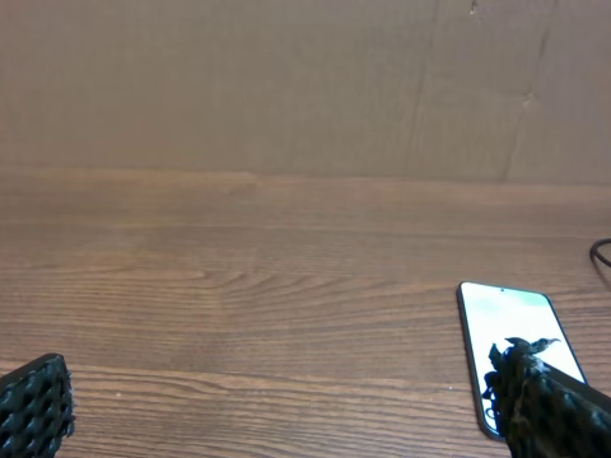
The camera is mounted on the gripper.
How far does the camera sit from the cardboard wall seen at 270,76 (millimetres)? Roughly is fine. 553
From the camera, how far is the surface at 365,337 (millimetres)? Roughly is fine. 338
Compute the depth of the surface at 420,75 in camera coordinates. [millimetres] Roughly is fine. 561
what depth is the surface at 164,37 at
[millimetres] Roughly is fine. 523
How far would I have to move to get from the cardboard wall seen at 270,76 to the surface at 503,135 in a straight line (millimetres)? Roughly is fine. 336
depth of the surface at 376,318
[millimetres] Roughly is fine. 358
Is it the surface at 447,172 or the surface at 358,20 that's farther from the camera? surface at 447,172
